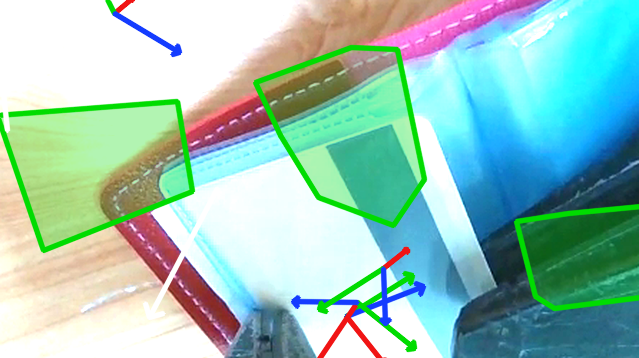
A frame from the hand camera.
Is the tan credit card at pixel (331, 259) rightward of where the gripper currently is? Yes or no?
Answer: Yes.
